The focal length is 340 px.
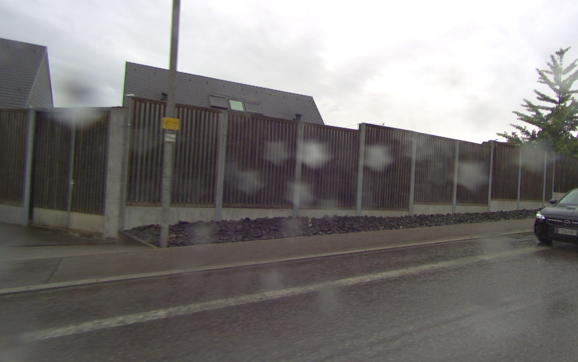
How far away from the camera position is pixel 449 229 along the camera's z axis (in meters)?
9.55

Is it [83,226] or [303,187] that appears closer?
[83,226]

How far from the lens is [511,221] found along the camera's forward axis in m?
11.5

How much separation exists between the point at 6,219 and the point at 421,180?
12.7 m

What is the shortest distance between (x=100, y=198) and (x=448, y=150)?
11857mm

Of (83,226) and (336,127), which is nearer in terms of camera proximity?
(83,226)

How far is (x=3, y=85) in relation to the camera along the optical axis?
65.3 feet

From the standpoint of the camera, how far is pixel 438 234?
346 inches

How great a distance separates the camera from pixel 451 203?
42.9ft

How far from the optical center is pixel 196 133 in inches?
345

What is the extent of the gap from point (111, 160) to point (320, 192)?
18.7 feet

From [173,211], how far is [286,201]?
3157mm

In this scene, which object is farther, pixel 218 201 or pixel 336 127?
pixel 336 127

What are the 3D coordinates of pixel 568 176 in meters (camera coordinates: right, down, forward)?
(15.93, -0.25, 18.67)

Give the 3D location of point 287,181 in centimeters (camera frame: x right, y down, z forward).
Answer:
(-3, 1, 991)

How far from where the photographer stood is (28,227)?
8.80 m

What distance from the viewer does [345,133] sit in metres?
10.7

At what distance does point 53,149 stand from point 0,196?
2.18m

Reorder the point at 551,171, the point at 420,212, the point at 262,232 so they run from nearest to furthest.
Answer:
the point at 262,232 → the point at 420,212 → the point at 551,171

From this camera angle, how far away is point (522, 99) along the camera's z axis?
2207 cm

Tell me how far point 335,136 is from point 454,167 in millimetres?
5741

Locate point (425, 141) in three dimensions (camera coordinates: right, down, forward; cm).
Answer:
(504, -140, 1225)

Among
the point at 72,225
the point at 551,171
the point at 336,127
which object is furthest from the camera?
the point at 551,171
